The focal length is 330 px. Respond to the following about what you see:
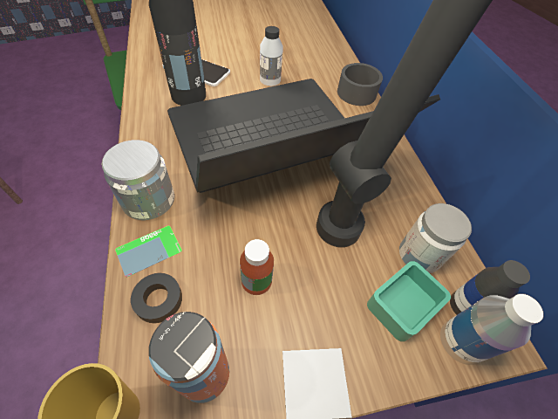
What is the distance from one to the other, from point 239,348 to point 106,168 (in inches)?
11.97

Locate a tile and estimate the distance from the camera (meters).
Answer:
(316, 384), 0.409 meters

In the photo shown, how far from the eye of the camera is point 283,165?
582mm

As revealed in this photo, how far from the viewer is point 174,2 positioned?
54.8cm

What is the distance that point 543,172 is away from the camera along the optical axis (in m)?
0.598

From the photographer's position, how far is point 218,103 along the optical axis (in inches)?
27.46

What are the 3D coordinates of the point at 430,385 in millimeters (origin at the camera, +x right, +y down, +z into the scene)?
(191, 222, 418)

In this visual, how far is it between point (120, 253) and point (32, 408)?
104.4 cm

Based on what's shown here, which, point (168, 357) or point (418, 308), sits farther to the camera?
point (418, 308)

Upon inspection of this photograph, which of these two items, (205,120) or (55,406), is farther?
(205,120)

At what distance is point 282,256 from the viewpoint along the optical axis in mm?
512

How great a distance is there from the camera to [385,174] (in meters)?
0.401

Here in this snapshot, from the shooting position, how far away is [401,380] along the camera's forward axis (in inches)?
16.53

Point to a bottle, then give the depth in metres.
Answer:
[256,267], 0.414 metres

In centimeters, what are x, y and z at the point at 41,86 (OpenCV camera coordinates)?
(-150.1, -77.4, 209.2)

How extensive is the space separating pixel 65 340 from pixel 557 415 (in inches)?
71.60

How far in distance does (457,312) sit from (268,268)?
0.278 m

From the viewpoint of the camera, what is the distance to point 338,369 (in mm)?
420

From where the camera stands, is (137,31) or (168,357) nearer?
(168,357)
